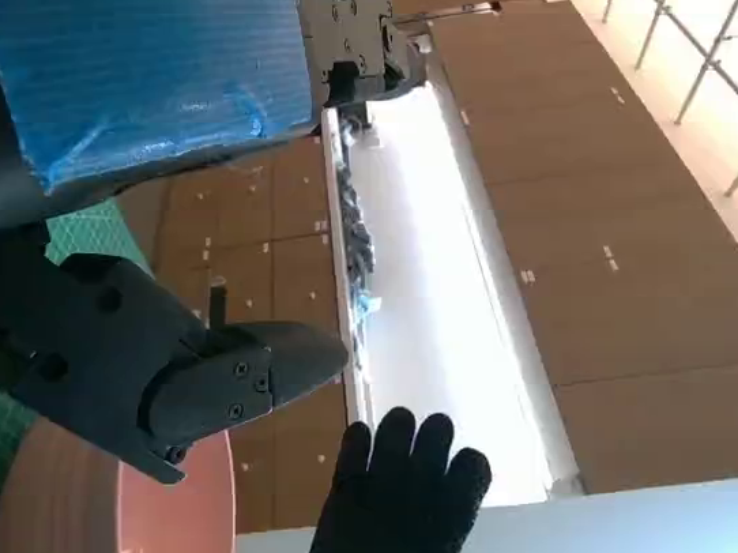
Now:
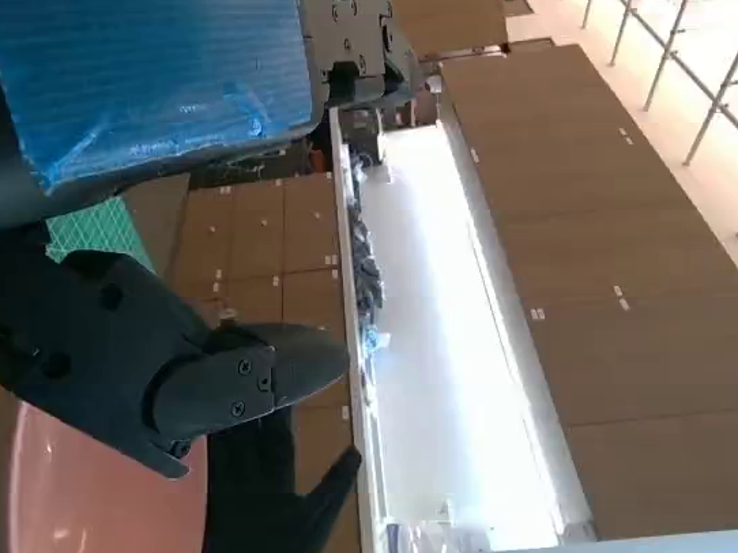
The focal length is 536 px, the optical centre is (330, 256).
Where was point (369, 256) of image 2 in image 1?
[359, 221]
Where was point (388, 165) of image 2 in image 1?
[377, 128]
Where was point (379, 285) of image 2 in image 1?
[369, 249]
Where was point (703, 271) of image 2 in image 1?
[692, 230]
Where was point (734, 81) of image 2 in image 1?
[727, 36]
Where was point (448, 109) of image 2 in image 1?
[438, 70]
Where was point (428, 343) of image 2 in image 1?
[419, 307]
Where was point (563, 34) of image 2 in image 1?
out of view
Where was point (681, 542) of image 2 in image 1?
[665, 494]
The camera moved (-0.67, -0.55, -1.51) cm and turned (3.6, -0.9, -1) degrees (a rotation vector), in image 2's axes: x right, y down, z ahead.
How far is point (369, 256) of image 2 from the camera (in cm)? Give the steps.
In image 1: (359, 221)
Lens distortion: small
Corrected for the turn = (359, 221) rotated by (-3.6, 0.9, 1) degrees = (368, 255)
Parallax in x = 368 - 369 = -1 px, too small to triangulate
Depth ~ 264.1 cm
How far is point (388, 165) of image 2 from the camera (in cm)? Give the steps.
In image 1: (377, 128)
Lens distortion: small
Corrected for the turn = (377, 128) rotated by (-3.6, 0.9, 1) degrees = (387, 164)
Parallax in x = 387 - 388 = -1 px, too small to triangulate
Depth ~ 316.2 cm
